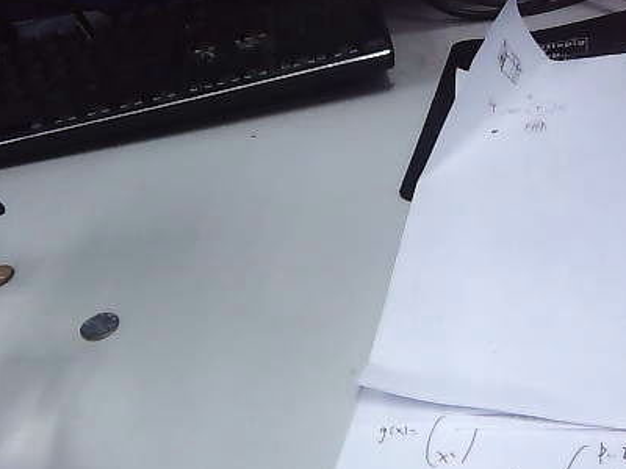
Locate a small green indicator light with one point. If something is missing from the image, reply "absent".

absent

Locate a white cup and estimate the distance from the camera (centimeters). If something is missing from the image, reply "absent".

absent

